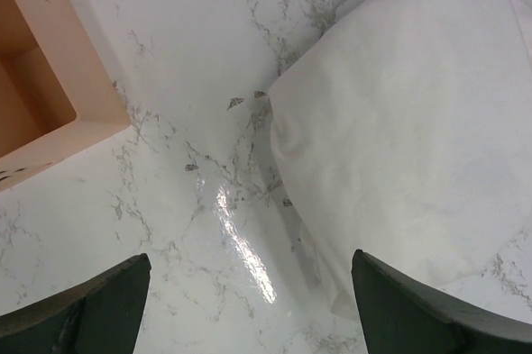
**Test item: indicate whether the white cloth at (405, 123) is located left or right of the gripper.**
Pretty sure it's right.

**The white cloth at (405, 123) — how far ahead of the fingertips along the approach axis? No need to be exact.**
0.11 m along the approach axis.

